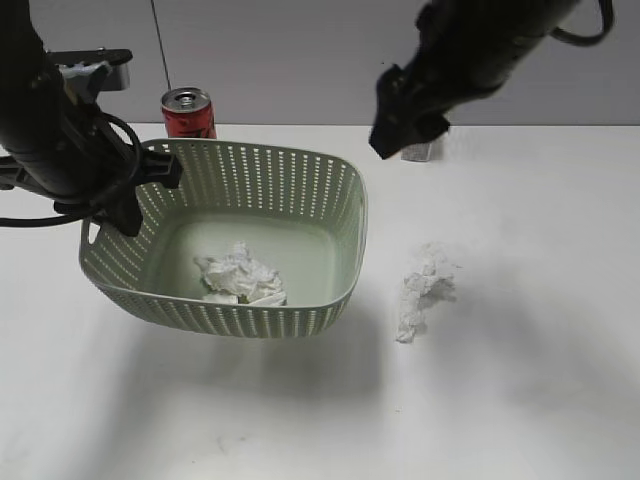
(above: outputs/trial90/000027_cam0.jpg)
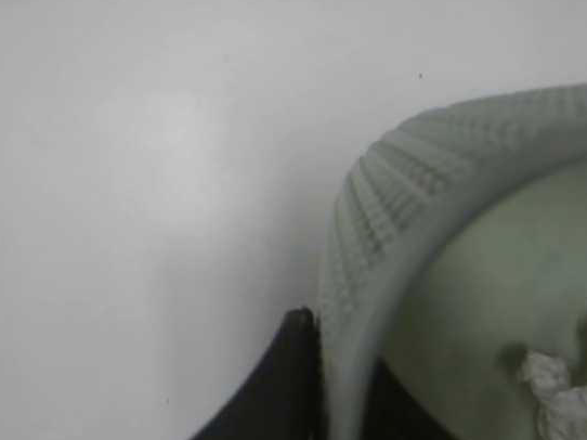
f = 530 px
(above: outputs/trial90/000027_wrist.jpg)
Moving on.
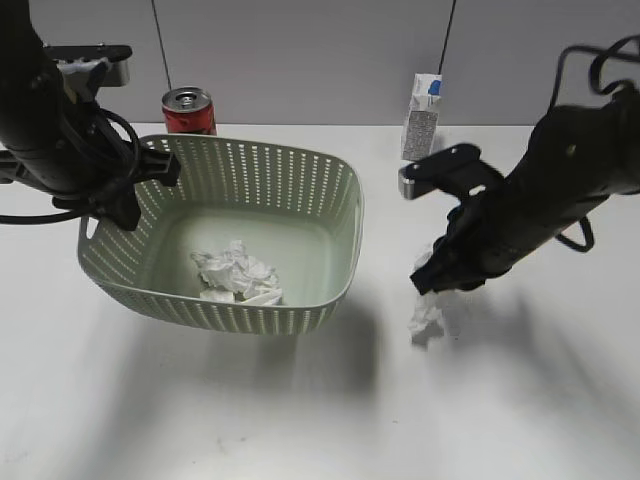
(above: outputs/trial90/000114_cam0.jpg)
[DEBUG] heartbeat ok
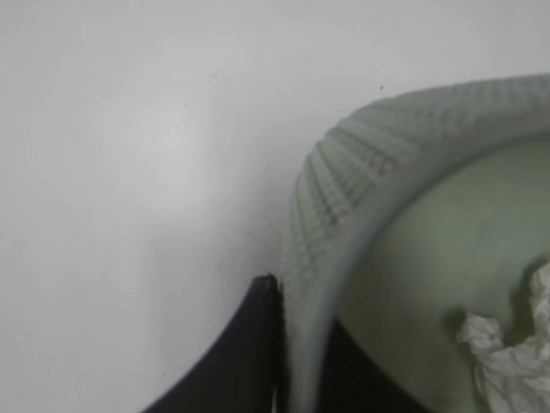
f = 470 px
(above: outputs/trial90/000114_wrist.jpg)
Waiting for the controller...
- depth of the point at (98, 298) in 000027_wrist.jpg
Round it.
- 23 cm
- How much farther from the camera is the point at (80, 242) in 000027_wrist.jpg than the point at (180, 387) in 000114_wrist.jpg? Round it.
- 16 cm
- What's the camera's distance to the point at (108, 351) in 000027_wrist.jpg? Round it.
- 23 cm
